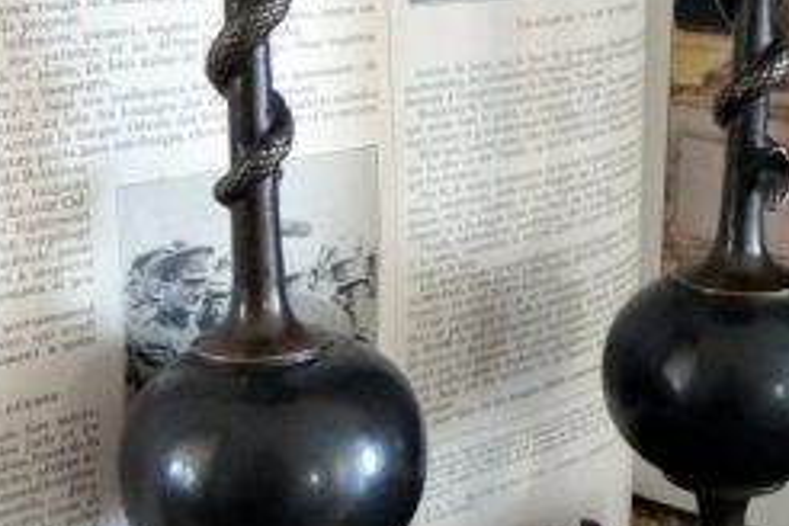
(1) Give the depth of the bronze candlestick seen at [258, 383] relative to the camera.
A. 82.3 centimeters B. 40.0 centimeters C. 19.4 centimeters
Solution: B. 40.0 centimeters
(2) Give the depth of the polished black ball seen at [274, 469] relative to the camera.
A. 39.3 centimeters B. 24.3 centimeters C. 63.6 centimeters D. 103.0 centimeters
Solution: A. 39.3 centimeters
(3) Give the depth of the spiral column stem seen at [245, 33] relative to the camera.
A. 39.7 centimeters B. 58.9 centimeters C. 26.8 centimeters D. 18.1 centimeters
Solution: A. 39.7 centimeters
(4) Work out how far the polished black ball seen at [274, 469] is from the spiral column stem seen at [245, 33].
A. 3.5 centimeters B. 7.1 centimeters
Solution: B. 7.1 centimeters
